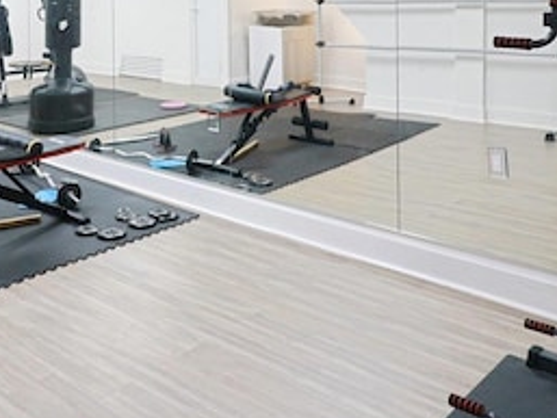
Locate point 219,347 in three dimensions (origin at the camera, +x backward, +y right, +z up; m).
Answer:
(-2.79, -0.22, -0.50)

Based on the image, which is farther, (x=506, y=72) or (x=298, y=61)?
(x=298, y=61)

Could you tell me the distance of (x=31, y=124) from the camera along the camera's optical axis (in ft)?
19.4

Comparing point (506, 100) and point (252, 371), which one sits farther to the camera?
point (506, 100)

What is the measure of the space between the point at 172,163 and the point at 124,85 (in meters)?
0.90

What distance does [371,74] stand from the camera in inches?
158

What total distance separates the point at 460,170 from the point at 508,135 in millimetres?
284

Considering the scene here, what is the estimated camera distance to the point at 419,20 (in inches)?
146

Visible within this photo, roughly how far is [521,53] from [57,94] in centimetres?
362

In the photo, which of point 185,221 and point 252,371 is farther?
point 185,221

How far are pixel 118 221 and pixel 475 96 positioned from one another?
79.1 inches

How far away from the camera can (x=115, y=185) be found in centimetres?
499

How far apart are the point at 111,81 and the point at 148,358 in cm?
319

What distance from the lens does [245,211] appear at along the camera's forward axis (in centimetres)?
424

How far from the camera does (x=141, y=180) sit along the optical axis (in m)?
4.89

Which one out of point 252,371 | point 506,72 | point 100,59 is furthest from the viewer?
point 100,59

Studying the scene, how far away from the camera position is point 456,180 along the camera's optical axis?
3.75 m

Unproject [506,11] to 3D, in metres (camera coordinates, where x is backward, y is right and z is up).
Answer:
(-3.41, 1.00, 0.88)

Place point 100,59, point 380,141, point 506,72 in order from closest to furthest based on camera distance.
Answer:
point 506,72 < point 380,141 < point 100,59

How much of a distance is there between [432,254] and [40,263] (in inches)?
72.3

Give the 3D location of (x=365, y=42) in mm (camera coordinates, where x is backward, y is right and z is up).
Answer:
(-3963, 447, 885)

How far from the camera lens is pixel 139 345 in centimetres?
278

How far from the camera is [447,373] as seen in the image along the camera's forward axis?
2.67 m
